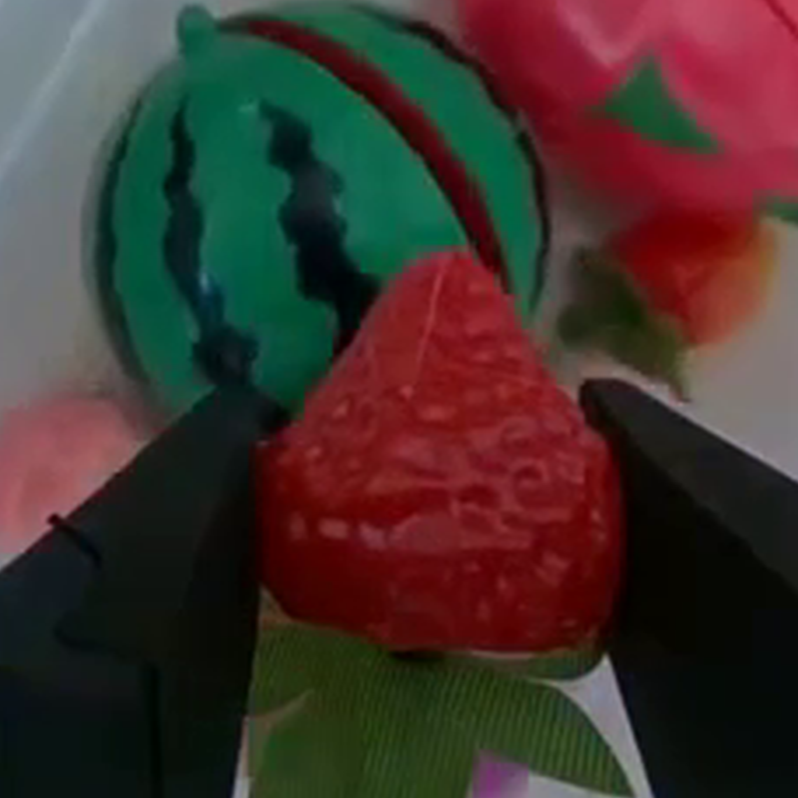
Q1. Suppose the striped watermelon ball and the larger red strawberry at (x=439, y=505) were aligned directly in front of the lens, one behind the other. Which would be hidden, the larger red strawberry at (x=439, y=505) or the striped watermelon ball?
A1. the striped watermelon ball

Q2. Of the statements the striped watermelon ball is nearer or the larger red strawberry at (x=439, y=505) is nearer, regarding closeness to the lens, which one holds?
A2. the larger red strawberry is nearer

